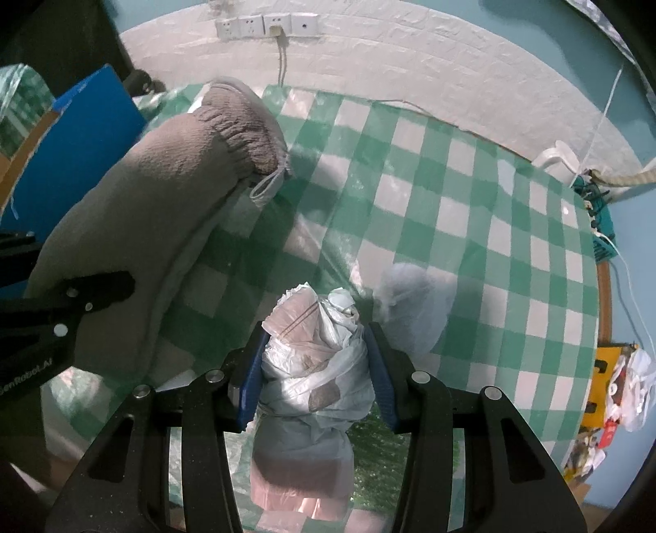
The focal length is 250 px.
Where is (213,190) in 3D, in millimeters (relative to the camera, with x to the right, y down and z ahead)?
(-56, -41, 125)

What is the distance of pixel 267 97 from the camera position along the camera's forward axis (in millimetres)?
228

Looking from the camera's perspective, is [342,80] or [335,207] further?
[342,80]

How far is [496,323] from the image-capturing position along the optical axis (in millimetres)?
176

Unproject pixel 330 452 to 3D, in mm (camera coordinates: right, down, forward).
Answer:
(6, 78, 84)

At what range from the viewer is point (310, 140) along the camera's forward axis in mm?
220

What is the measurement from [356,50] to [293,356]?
2.582 ft

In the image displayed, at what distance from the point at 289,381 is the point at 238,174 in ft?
0.359

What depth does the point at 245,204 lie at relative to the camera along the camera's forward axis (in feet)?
0.679

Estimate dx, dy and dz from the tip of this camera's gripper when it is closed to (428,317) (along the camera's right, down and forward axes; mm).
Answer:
(70, -3, 19)

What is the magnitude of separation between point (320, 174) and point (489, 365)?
8.75 inches

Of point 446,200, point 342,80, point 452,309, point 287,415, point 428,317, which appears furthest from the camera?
point 342,80

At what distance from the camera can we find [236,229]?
0.201 metres

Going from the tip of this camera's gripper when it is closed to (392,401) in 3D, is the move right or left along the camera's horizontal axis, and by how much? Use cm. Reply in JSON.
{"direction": "right", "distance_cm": 2.2}

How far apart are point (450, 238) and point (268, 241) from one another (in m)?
0.155

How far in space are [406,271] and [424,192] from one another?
9.3 cm

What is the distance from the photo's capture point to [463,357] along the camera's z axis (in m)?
0.169

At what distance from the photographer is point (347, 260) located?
0.195m

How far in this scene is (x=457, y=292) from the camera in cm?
18.6

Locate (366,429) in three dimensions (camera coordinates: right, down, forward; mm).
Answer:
(32, 108, 139)

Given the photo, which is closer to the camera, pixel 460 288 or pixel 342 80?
pixel 460 288

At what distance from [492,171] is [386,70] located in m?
0.597

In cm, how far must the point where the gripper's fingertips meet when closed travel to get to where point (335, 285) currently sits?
6.5

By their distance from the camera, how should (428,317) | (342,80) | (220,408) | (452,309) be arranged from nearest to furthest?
(220,408)
(428,317)
(452,309)
(342,80)

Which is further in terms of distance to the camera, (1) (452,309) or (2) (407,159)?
(2) (407,159)

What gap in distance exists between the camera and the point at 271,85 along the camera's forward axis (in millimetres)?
227

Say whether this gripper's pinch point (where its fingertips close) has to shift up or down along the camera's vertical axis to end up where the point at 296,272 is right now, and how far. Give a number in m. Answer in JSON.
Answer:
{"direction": "up", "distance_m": 0.032}
